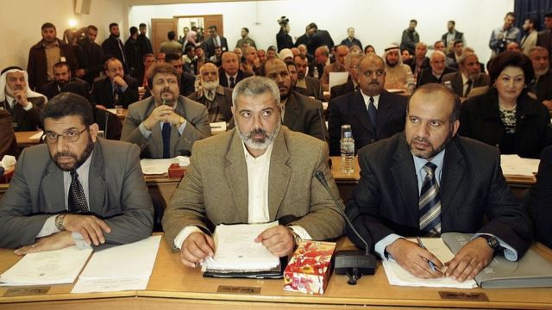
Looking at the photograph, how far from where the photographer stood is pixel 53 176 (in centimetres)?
234

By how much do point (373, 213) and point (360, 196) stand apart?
0.32ft

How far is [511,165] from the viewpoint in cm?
316

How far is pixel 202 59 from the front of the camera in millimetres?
11781

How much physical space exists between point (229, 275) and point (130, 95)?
5.67 meters

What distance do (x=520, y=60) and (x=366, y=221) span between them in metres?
2.22

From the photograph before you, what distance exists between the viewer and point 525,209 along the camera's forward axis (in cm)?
229

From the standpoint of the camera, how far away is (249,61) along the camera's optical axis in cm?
917

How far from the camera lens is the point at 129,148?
2.46 meters

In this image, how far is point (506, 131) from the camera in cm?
361

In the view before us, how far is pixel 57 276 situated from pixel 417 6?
14196mm

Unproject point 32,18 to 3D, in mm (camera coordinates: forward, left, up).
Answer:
(8602, 4127, 2316)

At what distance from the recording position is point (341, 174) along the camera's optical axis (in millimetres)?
3223

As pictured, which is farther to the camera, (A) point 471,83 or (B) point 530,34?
(B) point 530,34

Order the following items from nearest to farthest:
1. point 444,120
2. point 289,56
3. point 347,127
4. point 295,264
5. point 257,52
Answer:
point 295,264
point 444,120
point 347,127
point 289,56
point 257,52

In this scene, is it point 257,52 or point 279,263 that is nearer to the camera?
point 279,263

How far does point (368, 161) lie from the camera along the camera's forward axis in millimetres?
2277

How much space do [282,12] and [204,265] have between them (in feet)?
44.2

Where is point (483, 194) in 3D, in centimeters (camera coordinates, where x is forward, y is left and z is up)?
(221, -90, -17)

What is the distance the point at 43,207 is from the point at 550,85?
5.89 m

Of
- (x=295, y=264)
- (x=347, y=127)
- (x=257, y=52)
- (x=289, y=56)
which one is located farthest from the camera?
(x=257, y=52)

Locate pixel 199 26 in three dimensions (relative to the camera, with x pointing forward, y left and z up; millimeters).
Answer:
(14398, 2164, 3656)

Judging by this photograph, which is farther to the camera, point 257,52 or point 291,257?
point 257,52
